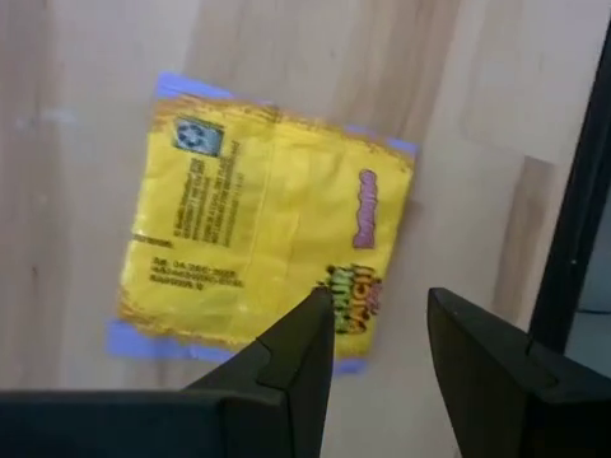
> What depth does the camera see the yellow packet located at (257,235) at?
Roughly 0.124 metres.
> From the camera's point of view, is the surface at (200,83) more than 0.3 metres away? Yes or no?
No.
> Could you check if the surface at (54,303) is closer to the camera than 0.052 metres? Yes or no?
No.
> Say how far the yellow packet located at (257,235) is from the surface at (54,303).
Around 0.060 metres, point to point.
> So how far away from us is the surface at (150,215) in this picture?
0.119 metres or so.
> What's the 3D distance the surface at (379,60) to the surface at (200,83)?
~0.056 metres
